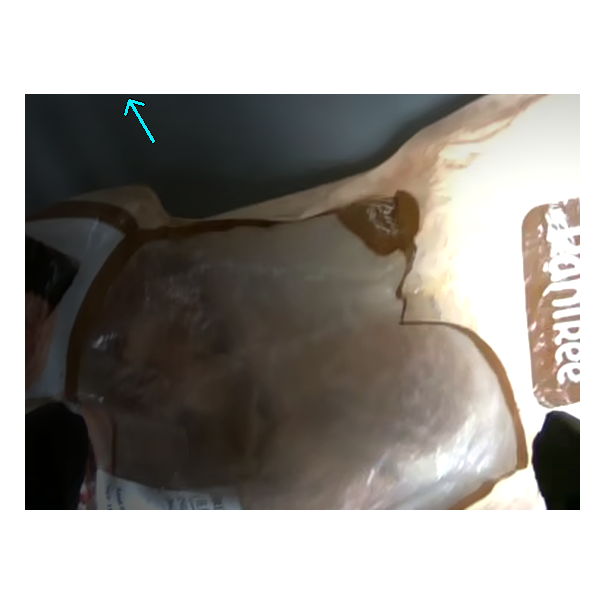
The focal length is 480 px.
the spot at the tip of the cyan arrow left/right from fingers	left 5.0 centimeters
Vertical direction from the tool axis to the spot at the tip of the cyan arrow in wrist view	up
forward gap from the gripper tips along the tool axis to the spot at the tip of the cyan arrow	7.1 centimeters
